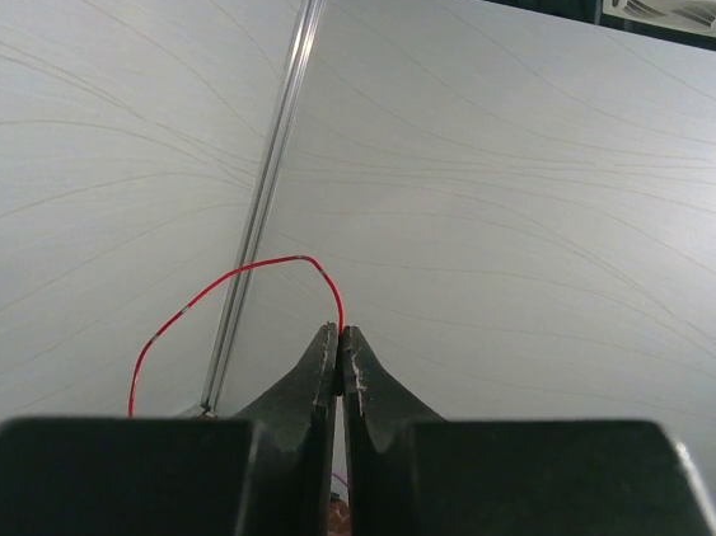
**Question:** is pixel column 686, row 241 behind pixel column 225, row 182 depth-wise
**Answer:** no

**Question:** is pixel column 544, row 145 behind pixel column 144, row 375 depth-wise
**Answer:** no

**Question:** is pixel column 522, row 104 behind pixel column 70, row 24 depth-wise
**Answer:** yes

